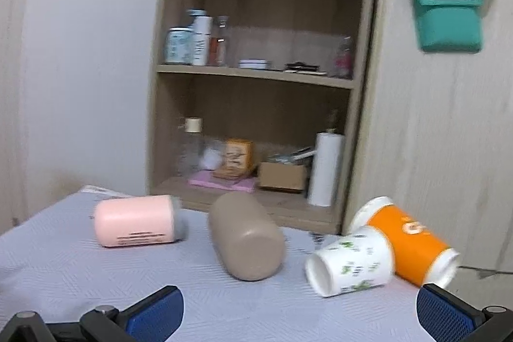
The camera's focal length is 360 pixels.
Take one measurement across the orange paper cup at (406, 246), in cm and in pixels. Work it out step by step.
True size ≈ 15.4 cm
Edges: (359, 209), (451, 282)
Apparent size = √((451 − 359)² + (282 − 209)²) = 117 px
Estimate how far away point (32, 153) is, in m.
1.24
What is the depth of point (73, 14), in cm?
103.9
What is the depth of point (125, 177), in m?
1.25
